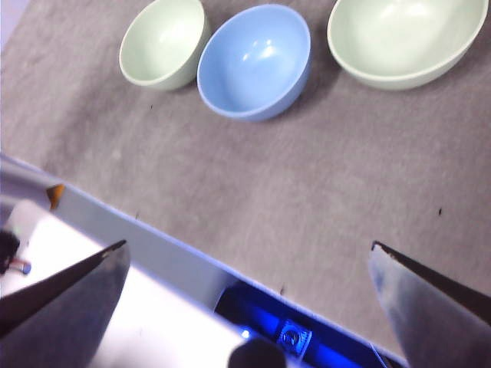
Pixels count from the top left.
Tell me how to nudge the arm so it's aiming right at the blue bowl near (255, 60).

Right: 0.5 cm and up: 5.8 cm.

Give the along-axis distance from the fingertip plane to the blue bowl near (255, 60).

34.8 cm.

